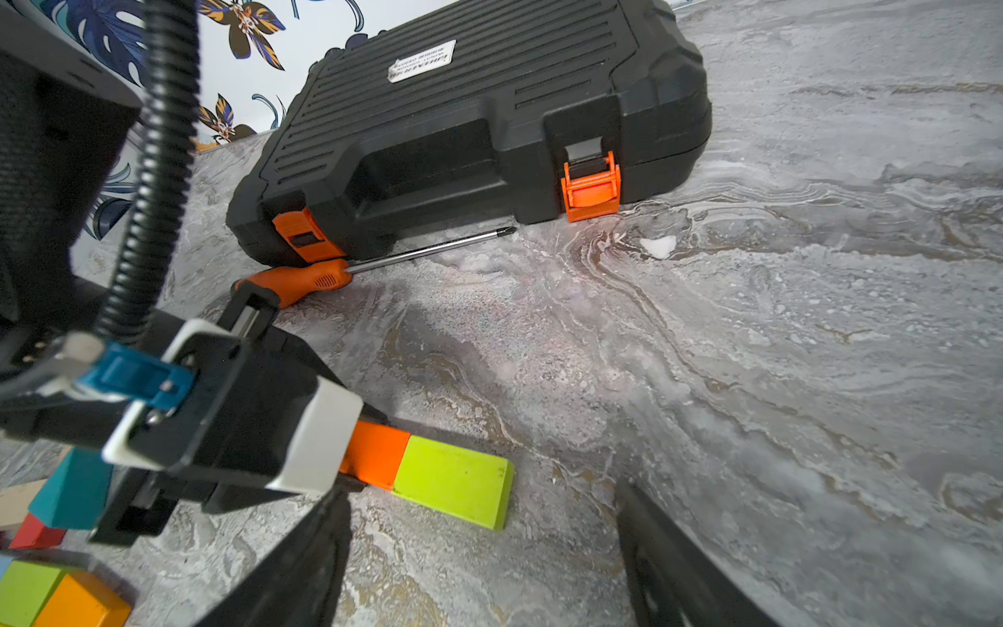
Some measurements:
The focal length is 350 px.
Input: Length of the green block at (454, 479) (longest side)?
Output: I'd guess 6.0 centimeters.
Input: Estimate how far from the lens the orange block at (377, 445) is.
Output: 19.8 centimeters, roughly.
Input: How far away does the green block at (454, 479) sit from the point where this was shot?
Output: The green block at (454, 479) sits about 17.7 centimeters away.
